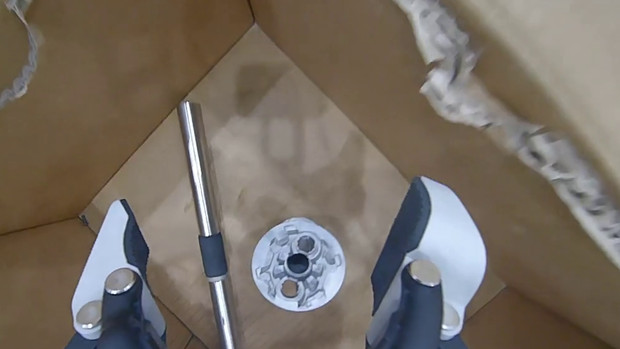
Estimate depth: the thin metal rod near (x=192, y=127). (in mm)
229 mm
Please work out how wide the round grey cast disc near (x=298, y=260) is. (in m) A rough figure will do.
0.07 m
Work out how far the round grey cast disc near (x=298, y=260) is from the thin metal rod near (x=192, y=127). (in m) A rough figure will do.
0.13 m
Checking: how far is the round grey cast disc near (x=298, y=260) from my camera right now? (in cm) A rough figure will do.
23 cm
